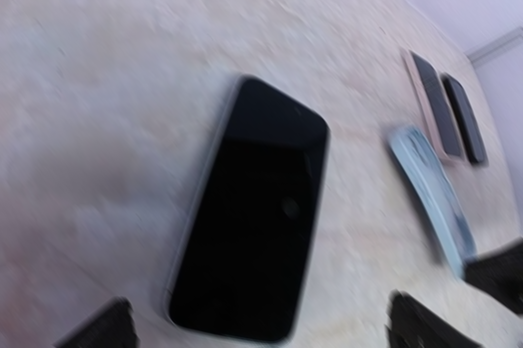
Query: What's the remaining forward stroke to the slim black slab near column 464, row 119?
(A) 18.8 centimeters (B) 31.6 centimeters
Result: (B) 31.6 centimeters
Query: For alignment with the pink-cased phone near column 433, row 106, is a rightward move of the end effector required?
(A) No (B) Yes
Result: (B) Yes
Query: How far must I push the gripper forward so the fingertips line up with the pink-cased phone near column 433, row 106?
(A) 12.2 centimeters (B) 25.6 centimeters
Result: (B) 25.6 centimeters
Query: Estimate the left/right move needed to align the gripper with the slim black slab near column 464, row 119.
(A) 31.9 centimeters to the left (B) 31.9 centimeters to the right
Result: (B) 31.9 centimeters to the right
